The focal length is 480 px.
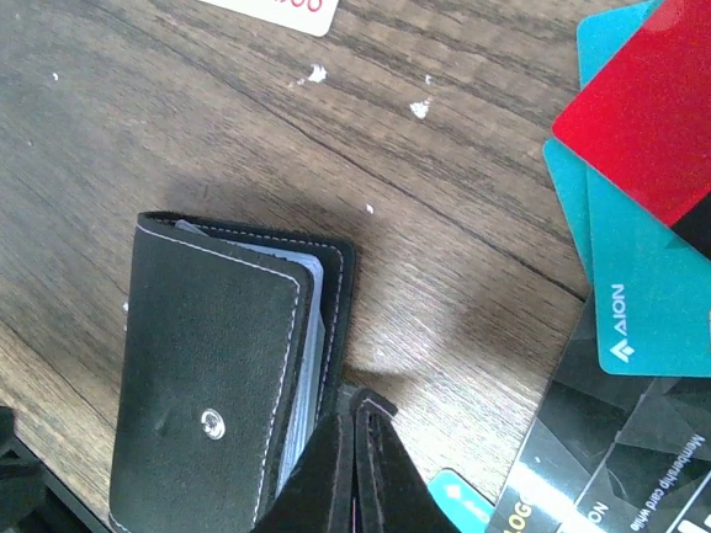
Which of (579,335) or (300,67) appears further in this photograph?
(300,67)

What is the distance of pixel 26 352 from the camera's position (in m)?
0.203

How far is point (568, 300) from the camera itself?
4.83 inches

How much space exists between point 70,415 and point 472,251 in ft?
0.583

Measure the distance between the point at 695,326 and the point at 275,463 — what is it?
108 millimetres

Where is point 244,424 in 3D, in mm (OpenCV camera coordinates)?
(-30, 43, 130)

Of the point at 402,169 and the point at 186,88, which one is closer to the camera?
the point at 402,169

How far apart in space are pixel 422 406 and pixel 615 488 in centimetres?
5.2

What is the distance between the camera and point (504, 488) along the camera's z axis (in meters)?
0.133

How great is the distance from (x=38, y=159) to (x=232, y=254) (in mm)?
118

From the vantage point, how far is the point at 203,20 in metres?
0.153

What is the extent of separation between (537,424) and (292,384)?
0.066m

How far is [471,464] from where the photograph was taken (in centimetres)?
13.6

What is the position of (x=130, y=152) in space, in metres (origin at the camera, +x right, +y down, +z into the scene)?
(-0.081, -0.041, 0.170)

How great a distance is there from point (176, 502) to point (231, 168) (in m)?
0.106

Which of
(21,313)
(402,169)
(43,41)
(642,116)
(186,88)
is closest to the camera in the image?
(642,116)

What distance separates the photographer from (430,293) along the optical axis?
0.136 meters

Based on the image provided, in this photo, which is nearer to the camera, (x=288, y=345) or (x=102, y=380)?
(x=288, y=345)

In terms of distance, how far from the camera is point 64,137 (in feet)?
0.595

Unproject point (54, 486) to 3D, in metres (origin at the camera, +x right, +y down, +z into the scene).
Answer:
(-0.133, 0.098, 0.208)

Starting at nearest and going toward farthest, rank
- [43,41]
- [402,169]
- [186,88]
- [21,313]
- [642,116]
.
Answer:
[642,116], [402,169], [186,88], [43,41], [21,313]

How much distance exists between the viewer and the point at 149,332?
14.6 centimetres

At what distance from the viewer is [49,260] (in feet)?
0.628
